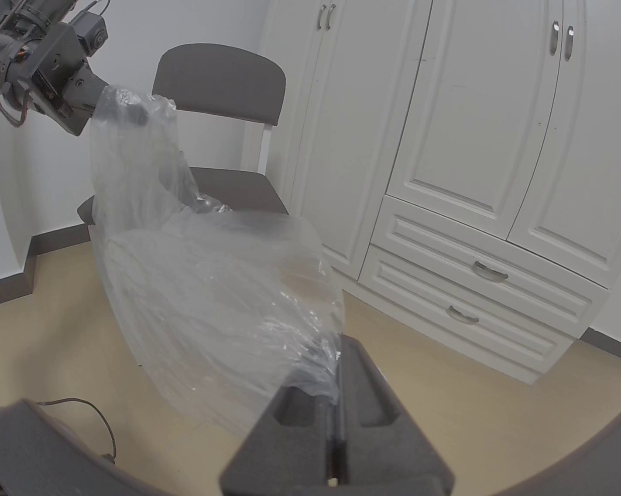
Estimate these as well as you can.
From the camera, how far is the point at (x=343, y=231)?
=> 33.7 inches.
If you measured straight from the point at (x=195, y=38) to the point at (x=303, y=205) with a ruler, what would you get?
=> 37.2 inches.
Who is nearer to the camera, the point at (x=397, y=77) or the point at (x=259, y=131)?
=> The point at (x=397, y=77).
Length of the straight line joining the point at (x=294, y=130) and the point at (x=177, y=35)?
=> 28.4 inches.
